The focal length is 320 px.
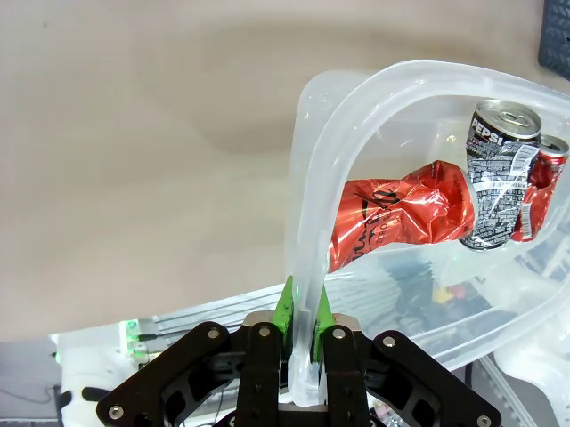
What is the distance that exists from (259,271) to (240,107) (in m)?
0.200

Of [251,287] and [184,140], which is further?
[251,287]

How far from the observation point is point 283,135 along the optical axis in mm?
285

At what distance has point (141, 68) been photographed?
0.685 ft

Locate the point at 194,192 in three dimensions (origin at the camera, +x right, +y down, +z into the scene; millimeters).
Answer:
(-83, -24, 288)

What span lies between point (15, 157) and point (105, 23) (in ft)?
0.448

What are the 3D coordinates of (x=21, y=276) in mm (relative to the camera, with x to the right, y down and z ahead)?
(-290, 64, 266)

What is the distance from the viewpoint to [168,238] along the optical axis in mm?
308

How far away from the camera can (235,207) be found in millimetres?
314

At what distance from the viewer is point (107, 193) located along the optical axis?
0.257 metres

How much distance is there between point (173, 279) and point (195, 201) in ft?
0.347

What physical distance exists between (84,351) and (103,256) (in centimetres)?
25.8

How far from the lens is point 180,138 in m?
0.254

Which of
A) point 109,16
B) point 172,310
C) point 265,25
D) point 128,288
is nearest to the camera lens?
point 109,16

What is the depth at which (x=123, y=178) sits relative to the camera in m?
0.255

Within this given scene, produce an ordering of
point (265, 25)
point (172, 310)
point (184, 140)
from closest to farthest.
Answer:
1. point (265, 25)
2. point (184, 140)
3. point (172, 310)

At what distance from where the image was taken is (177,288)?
1.158 ft

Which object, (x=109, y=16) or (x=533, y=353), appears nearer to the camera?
(x=109, y=16)

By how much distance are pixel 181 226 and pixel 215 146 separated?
3.52 inches

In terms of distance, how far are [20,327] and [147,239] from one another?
0.246m

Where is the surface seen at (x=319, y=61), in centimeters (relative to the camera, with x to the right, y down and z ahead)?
(2.9, -13.3, 25.2)

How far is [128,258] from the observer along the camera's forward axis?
1.002 ft
